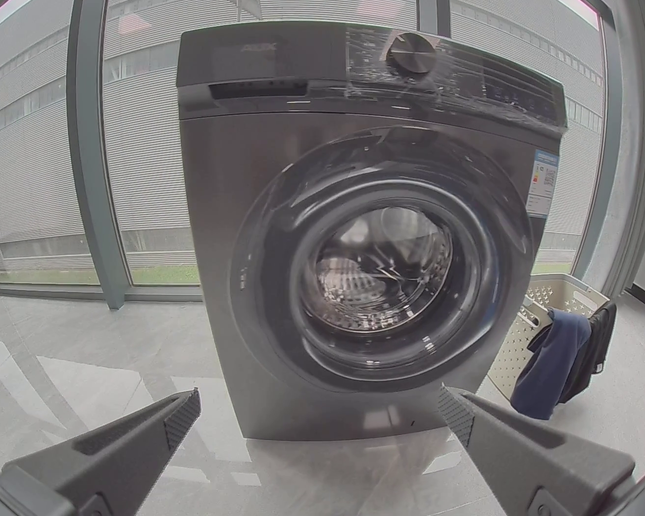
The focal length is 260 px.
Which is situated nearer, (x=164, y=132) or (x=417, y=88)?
(x=417, y=88)

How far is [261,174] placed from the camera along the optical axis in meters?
0.311

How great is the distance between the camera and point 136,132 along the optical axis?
0.886m

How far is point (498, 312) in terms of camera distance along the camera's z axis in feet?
1.292

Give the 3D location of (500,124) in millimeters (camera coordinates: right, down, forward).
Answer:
(250, -188, 291)

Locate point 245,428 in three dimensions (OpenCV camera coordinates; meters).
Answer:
(-0.184, 0.411, 0.527)

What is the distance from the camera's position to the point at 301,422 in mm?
519

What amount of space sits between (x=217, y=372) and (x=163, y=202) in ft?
2.566

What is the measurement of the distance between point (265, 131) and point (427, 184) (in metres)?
0.221

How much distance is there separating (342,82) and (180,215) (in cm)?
103.8

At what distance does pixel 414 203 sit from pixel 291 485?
641 mm

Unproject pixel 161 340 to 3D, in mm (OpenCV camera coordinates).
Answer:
(-647, 331, 884)

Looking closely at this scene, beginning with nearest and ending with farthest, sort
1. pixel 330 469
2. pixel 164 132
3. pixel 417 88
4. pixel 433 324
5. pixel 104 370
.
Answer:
pixel 417 88, pixel 433 324, pixel 330 469, pixel 104 370, pixel 164 132

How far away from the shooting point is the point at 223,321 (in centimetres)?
39.5

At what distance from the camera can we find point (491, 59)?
0.261 meters

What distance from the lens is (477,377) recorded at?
19.75 inches

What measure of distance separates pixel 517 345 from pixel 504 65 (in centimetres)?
71.9

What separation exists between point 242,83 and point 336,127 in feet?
0.413

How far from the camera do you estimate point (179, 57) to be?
241 mm

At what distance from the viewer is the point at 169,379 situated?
2.355 ft

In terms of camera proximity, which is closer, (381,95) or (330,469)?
(381,95)

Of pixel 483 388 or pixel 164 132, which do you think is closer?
pixel 483 388

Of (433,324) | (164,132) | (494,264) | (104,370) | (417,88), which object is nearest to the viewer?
(417,88)
